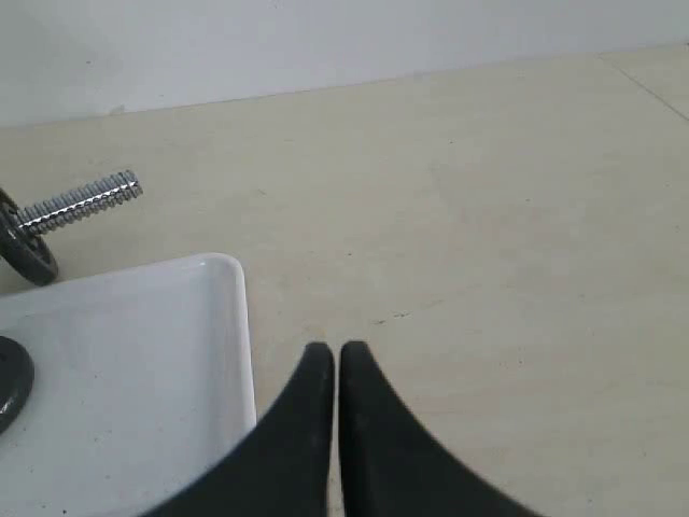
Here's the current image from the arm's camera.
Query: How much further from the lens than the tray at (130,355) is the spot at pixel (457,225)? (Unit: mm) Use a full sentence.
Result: The front-to-back separation from the tray at (130,355) back to the spot at pixel (457,225) is 72 millimetres.
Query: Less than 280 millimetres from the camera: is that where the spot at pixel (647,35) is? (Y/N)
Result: N
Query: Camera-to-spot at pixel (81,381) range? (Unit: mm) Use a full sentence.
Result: The spot at pixel (81,381) sits 333 millimetres from the camera.
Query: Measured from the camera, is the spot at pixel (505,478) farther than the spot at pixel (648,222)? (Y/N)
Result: N
